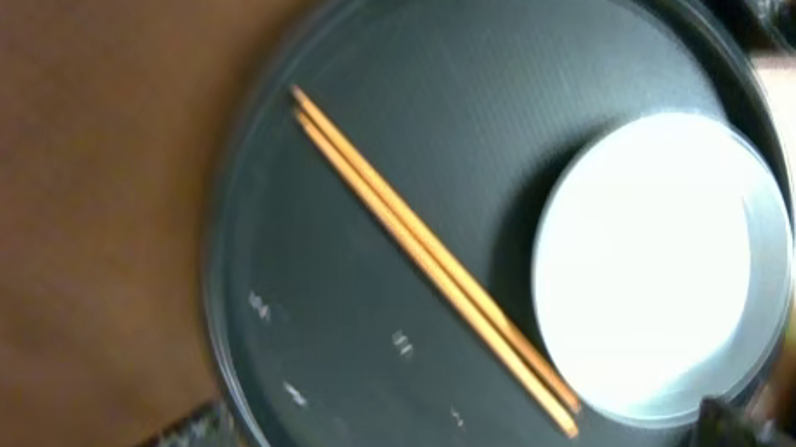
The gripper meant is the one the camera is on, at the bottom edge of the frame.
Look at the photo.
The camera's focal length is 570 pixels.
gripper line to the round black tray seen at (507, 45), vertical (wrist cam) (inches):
up by 1
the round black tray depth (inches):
13
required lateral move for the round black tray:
right
